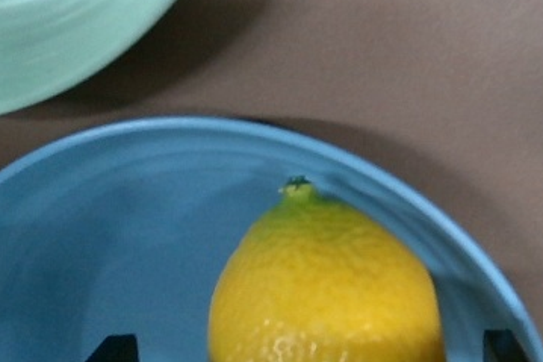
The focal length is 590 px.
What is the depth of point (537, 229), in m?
0.173
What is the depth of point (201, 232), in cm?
18.0
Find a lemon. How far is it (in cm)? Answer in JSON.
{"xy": [335, 344], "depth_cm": 12.6}
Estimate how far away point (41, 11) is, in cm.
16.5
